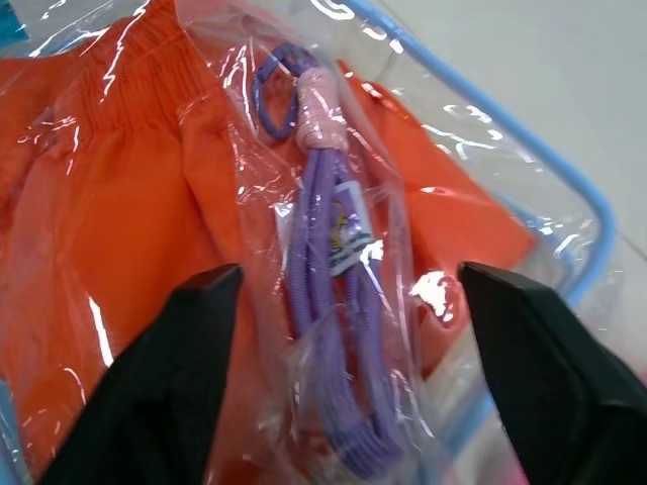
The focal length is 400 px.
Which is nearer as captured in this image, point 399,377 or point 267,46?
point 399,377

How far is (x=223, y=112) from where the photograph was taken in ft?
0.43

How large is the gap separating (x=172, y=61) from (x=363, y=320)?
108 millimetres

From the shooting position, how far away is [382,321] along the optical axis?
0.346 ft

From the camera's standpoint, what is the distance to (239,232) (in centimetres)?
11.2

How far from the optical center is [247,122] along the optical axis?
0.13 meters

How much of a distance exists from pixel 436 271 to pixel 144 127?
10.3cm

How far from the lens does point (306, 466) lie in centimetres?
8.9

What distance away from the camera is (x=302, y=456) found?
9.0cm

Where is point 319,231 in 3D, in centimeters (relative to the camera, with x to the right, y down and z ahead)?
(0.1, -0.3, 11.1)

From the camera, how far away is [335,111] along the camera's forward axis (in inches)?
5.16

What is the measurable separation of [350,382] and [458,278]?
1.49 inches

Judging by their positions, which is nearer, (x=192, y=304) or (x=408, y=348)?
(x=192, y=304)

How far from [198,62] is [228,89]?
15 mm

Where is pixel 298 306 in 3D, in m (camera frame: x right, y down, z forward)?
(-0.005, 0.017, 0.104)

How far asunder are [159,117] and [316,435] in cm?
10.8

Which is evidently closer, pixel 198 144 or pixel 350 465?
pixel 350 465

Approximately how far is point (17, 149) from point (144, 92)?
0.150ft

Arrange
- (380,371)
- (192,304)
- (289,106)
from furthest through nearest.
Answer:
(289,106), (380,371), (192,304)

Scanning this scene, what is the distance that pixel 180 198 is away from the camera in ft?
0.39

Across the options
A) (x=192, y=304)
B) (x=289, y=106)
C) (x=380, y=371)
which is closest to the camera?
(x=192, y=304)

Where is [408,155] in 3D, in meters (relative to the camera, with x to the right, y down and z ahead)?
(0.032, -0.031, 0.140)

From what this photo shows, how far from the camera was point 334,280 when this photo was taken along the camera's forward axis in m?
0.11
